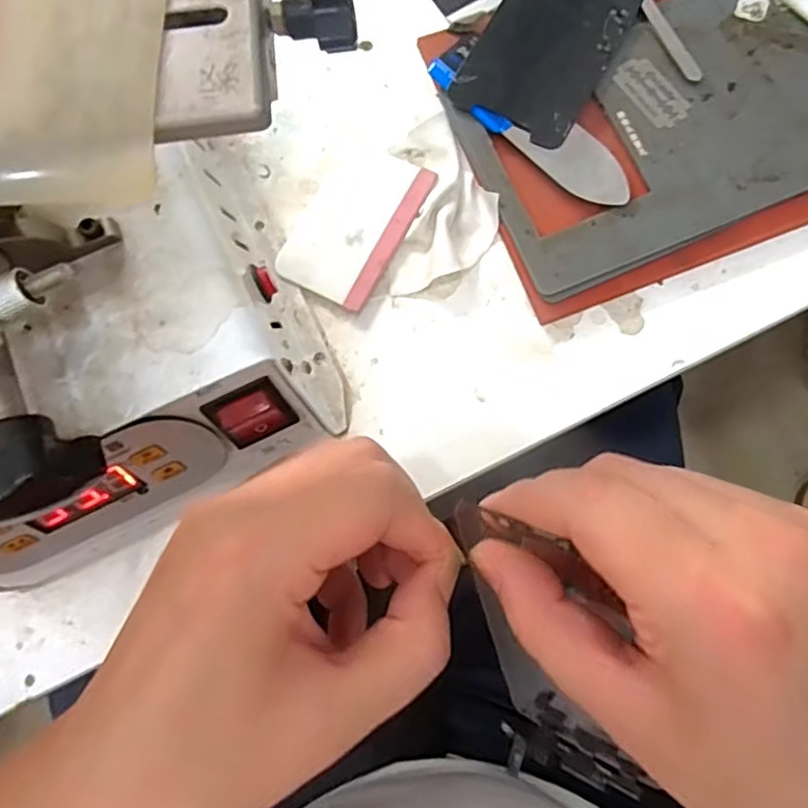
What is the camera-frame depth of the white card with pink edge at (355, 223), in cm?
30.6
